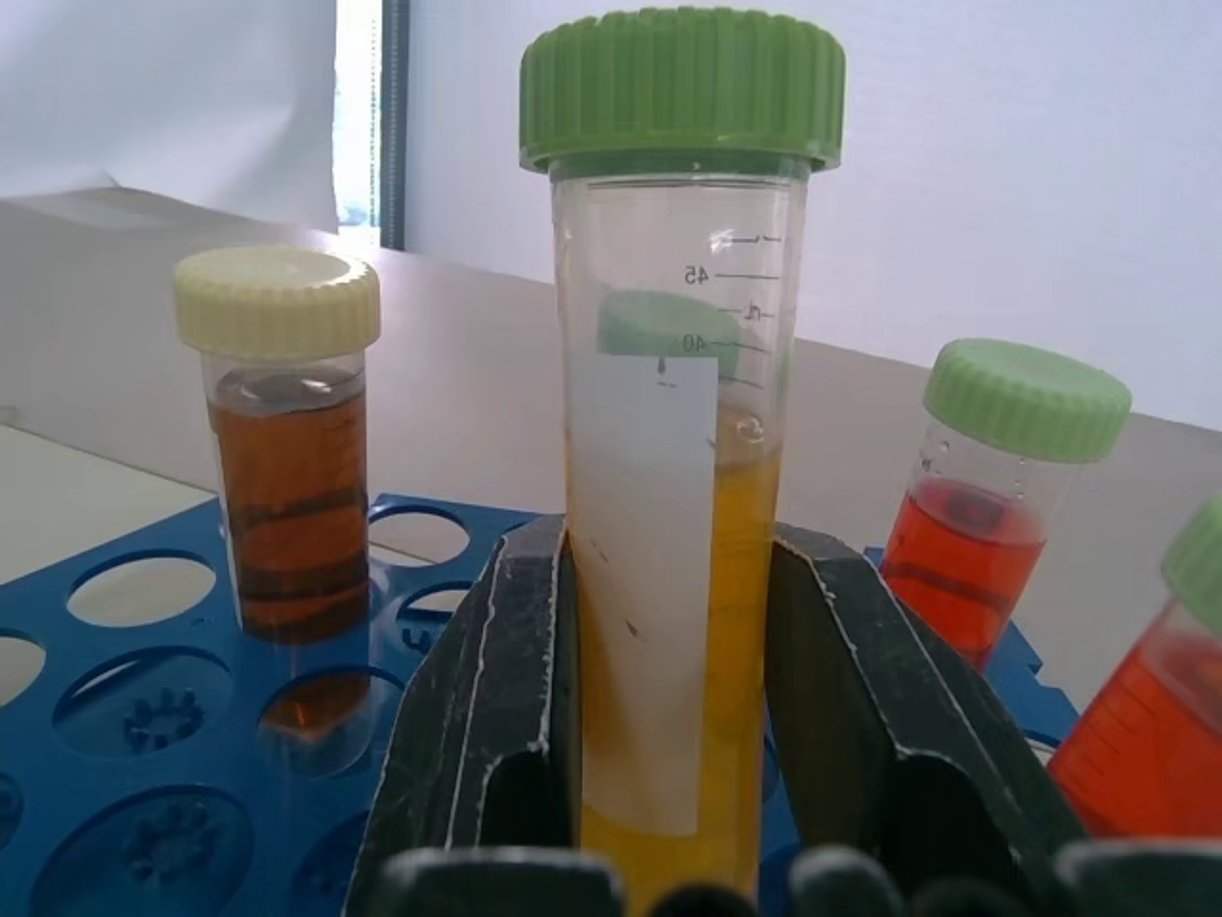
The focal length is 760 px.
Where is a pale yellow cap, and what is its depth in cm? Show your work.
Pixel: (249, 304)
Edges: (176, 303), (379, 303)
Size in the image = 379 - 176 = 203 px
Actual size ≈ 3.3 cm
Depth = focal length × actual size / size in the image = 760 × 3.3 / 203 = 12.4 cm
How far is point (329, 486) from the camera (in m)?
0.142
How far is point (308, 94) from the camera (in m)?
0.893
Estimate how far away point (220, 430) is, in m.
0.135
